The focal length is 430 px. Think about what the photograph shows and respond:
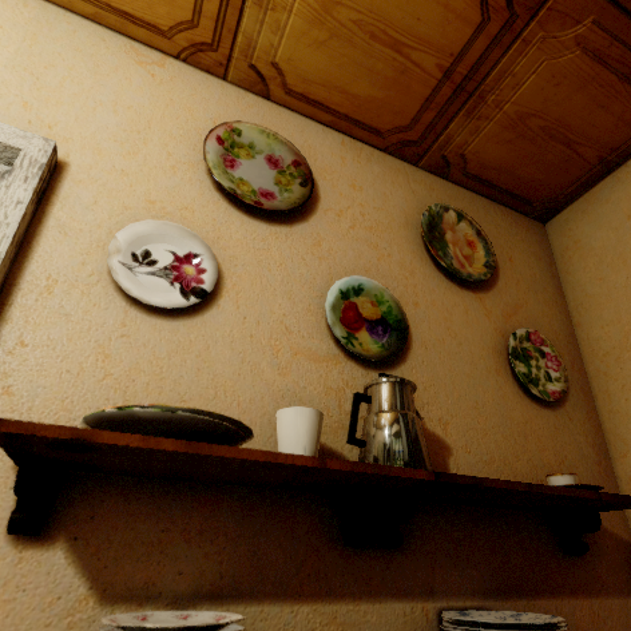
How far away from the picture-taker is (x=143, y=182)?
4.18ft

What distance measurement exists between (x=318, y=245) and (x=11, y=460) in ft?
3.28

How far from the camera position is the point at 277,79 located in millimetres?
1624

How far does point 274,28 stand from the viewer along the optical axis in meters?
1.48

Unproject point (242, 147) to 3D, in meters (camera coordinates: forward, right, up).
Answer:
(1.49, -0.24, 0.55)

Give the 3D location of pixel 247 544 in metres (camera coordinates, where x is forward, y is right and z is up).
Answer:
(0.92, -0.15, -0.51)

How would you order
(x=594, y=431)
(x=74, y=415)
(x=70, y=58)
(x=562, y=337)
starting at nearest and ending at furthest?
(x=74, y=415) < (x=70, y=58) < (x=594, y=431) < (x=562, y=337)

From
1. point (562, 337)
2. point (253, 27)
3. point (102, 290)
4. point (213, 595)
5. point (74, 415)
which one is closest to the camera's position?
point (213, 595)

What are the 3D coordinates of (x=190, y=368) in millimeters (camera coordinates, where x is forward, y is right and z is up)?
(1063, -308, -135)

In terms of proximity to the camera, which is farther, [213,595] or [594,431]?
[594,431]

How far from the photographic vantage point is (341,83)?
1625 mm

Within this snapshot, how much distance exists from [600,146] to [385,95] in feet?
3.07

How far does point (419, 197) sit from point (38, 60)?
135cm

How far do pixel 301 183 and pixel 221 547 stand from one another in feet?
3.72

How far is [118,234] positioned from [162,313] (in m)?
0.23

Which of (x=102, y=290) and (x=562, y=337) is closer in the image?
(x=102, y=290)

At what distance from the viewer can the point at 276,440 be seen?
1.06 metres

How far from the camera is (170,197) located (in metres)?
1.29

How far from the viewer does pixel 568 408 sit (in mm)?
1588

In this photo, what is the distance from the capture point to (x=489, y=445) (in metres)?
1.34

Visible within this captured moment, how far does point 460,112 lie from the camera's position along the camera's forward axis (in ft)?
5.57

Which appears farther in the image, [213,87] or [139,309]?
[213,87]

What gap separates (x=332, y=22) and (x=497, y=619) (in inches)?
71.2
